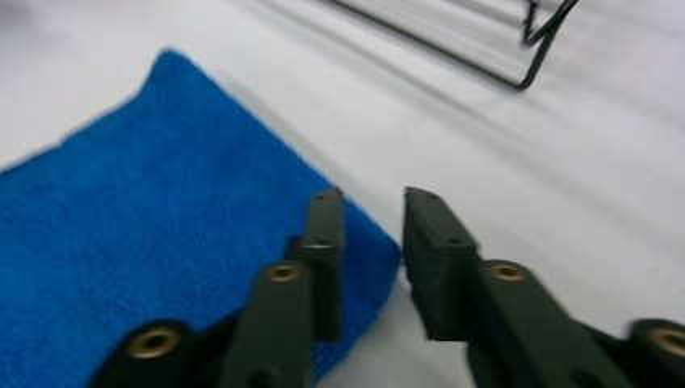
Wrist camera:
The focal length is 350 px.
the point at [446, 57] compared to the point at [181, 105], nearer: the point at [181, 105]
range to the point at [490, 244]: 13.2 centimetres
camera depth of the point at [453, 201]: 14.3 centimetres
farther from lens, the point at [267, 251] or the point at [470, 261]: the point at [267, 251]
